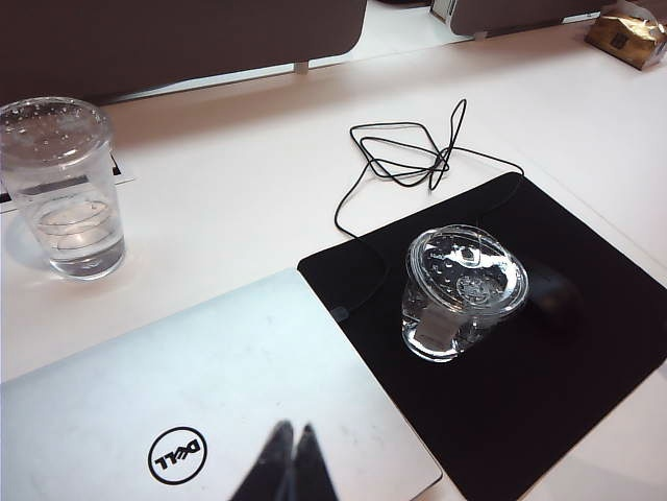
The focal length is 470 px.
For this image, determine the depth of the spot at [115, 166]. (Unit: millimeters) roughly 558 mm
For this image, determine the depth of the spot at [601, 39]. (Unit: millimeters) roughly 983 mm
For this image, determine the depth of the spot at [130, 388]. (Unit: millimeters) roughly 370 mm
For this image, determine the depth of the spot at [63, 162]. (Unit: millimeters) roughly 348 mm
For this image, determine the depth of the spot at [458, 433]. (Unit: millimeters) roughly 401 mm
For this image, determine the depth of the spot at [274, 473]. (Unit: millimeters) roughly 81 mm
